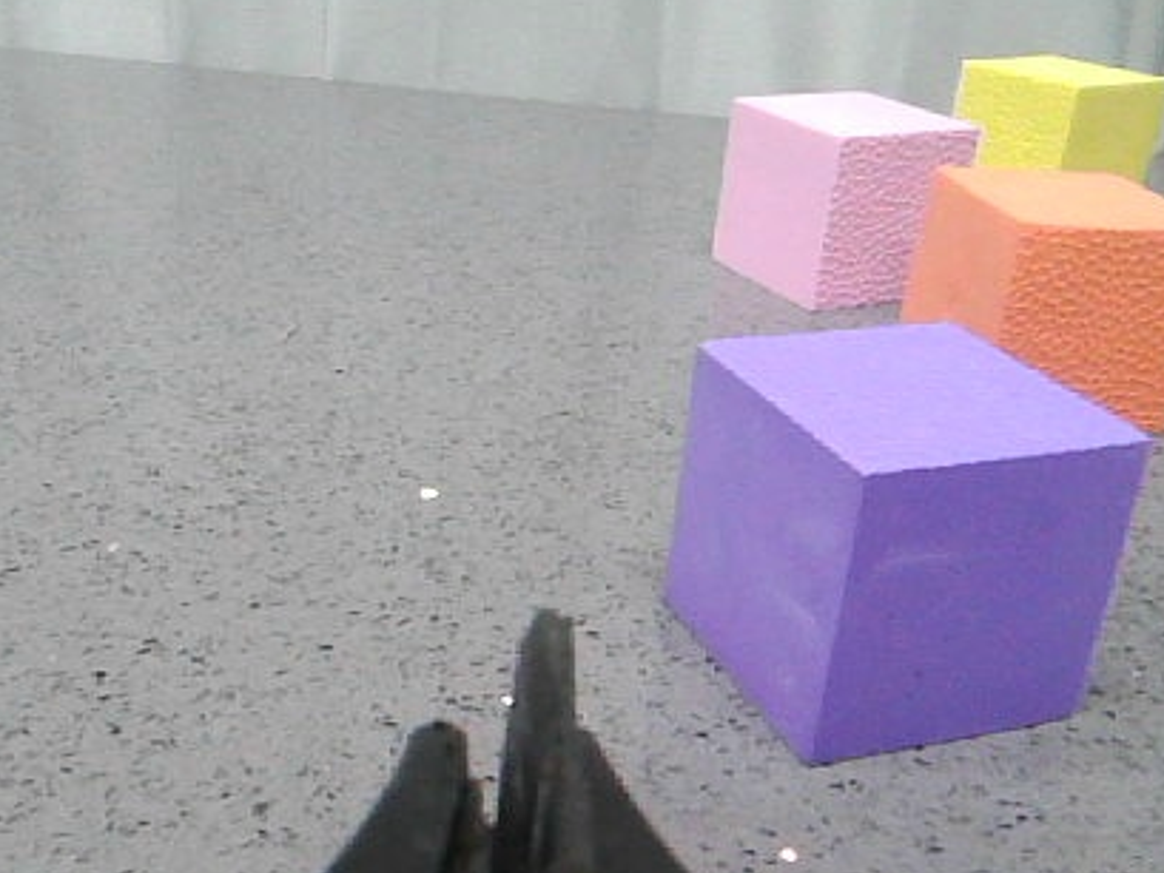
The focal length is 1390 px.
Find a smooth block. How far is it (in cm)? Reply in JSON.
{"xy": [903, 516], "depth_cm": 23.3}
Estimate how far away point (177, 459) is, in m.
0.346
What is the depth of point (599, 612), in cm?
29.4
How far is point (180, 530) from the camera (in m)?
0.314
